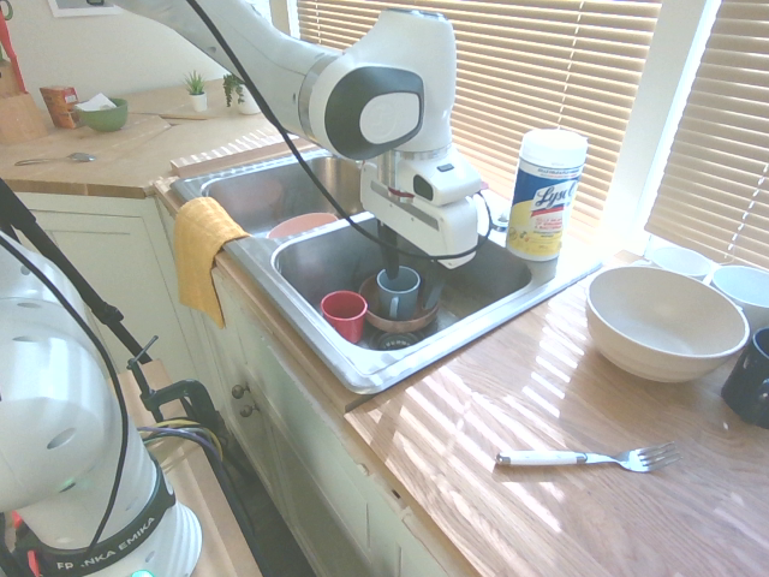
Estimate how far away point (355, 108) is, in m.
0.416
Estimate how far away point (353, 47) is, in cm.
43.9
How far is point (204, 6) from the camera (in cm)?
39.9
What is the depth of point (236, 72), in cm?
46.2
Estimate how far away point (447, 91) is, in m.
0.483
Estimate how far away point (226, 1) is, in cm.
41.4
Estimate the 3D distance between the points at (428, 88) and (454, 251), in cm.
17.1
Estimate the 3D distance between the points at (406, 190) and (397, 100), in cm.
11.7
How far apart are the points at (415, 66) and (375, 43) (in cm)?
4.3
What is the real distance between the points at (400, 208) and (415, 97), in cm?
16.6
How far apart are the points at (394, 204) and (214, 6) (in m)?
0.283
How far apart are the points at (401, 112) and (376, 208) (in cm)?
20.6
